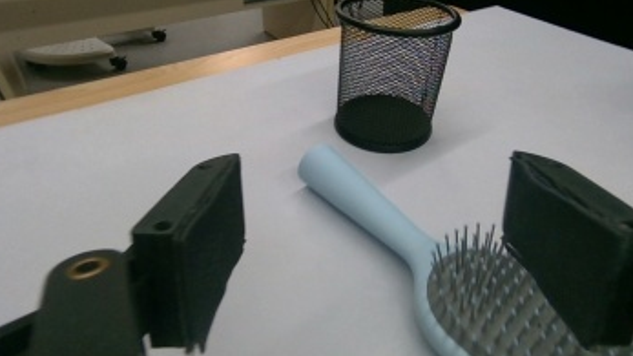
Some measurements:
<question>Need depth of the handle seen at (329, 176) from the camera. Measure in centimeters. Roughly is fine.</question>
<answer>I'd estimate 25 centimeters.</answer>
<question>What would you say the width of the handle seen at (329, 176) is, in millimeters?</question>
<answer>Best guess: 22 millimeters.</answer>
